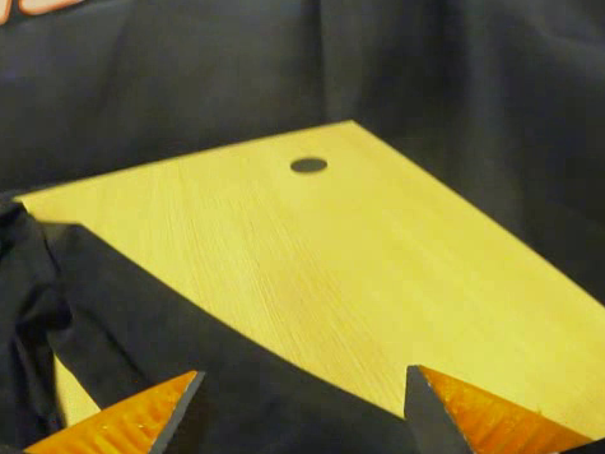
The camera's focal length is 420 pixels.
Need the farther of point (x=98, y=348) and point (x=438, y=128) from the camera. point (x=438, y=128)
Need the farther of point (x=451, y=355) and point (x=204, y=102) from the camera. point (x=204, y=102)
Need the farther of point (x=189, y=282) and point (x=355, y=403) from the camera. point (x=189, y=282)
Need depth of point (x=580, y=244) from the camera. Answer in m. 0.72
Find the real distance, not the image one, between point (x=580, y=244) and point (x=98, y=348). Answer in m. 0.84
